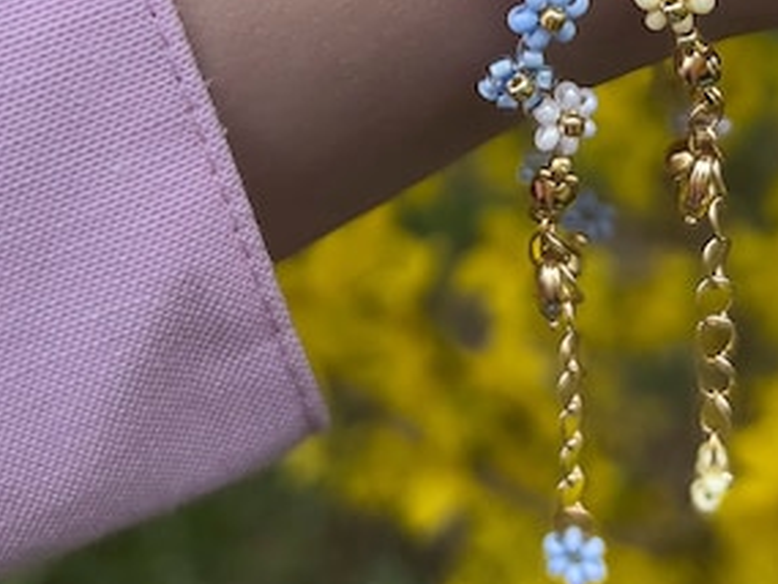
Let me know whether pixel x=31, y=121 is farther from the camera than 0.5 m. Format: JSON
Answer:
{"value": false}
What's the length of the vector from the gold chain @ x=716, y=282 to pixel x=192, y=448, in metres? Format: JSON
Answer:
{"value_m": 0.06}
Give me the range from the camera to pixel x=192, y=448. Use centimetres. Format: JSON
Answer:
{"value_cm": 28}
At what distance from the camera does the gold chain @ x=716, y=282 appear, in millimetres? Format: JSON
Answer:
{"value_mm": 302}
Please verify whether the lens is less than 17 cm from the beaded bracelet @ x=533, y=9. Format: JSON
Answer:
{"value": false}
